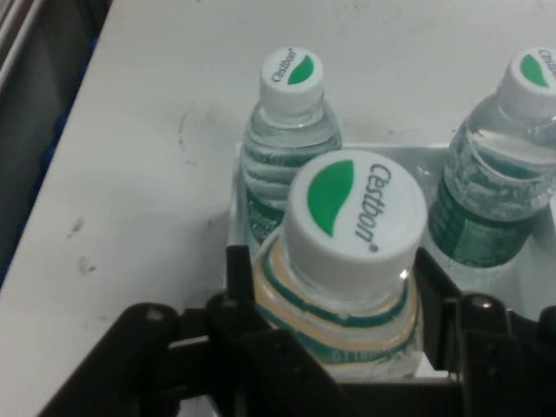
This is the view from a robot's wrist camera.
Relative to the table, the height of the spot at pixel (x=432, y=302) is 275 millimetres.
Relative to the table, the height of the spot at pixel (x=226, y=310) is 302 millimetres.
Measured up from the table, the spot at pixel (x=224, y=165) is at 0 millimetres.
